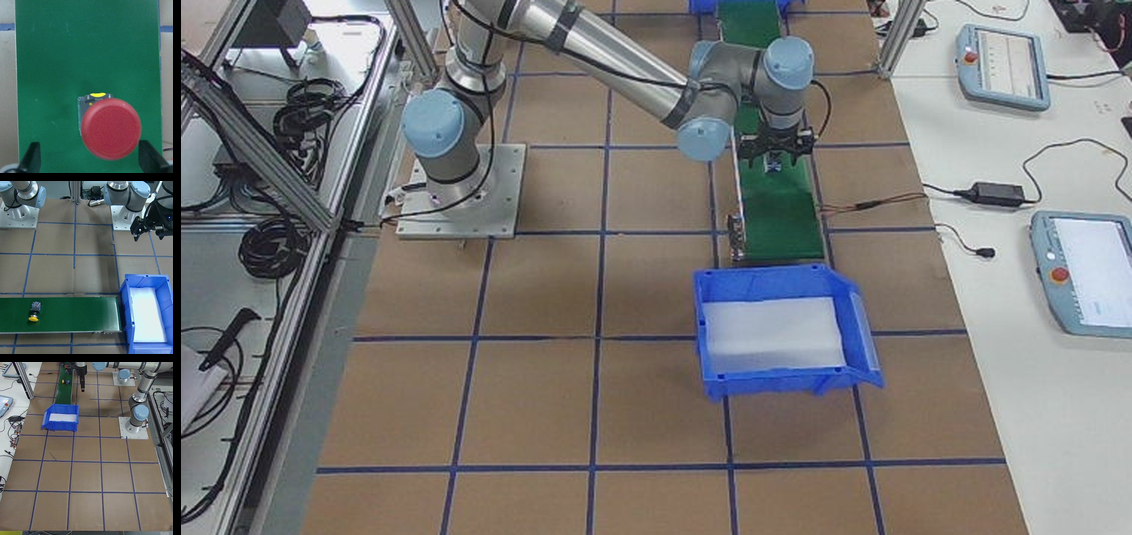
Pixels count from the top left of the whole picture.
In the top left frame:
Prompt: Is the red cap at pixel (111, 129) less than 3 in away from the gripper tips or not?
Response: yes

